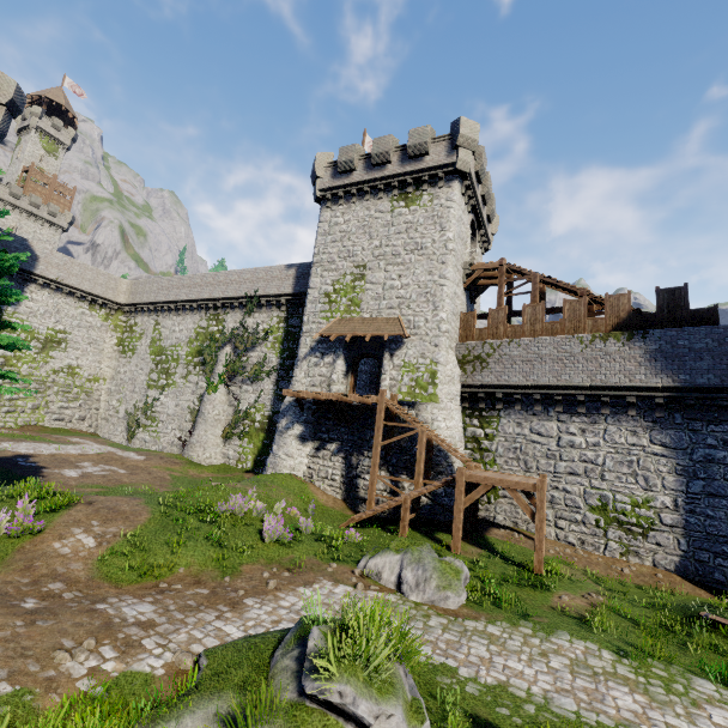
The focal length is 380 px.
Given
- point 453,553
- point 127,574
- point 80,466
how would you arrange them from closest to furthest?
point 127,574 → point 453,553 → point 80,466

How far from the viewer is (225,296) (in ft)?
108

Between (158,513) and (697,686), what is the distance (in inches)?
605

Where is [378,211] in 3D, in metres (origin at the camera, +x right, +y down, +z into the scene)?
(0.98, -10.02, 24.90)

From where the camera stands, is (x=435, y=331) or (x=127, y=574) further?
(x=435, y=331)

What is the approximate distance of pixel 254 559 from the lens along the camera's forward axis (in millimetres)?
12458

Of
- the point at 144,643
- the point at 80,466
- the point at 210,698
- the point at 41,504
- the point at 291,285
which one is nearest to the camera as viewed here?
the point at 210,698

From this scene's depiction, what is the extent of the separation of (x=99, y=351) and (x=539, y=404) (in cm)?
3984

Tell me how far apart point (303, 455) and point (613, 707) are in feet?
59.5

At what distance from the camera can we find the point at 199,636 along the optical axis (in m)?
7.87

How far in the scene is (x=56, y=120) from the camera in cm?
6508

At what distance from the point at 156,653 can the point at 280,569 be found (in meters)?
5.26

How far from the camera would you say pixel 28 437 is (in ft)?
90.8

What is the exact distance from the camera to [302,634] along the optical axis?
22.6ft

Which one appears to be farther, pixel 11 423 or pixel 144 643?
pixel 11 423

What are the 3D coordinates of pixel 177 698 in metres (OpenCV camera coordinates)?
(-2.82, 5.07, 5.89)

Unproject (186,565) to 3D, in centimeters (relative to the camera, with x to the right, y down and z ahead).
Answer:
(-512, 579, 1112)

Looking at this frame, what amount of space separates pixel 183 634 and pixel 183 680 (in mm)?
1872

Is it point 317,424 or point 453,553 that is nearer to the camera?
point 453,553

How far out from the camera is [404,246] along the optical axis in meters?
23.5

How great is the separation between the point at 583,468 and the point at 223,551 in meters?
15.9

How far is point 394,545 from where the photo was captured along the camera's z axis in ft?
43.3

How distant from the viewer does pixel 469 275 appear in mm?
25408
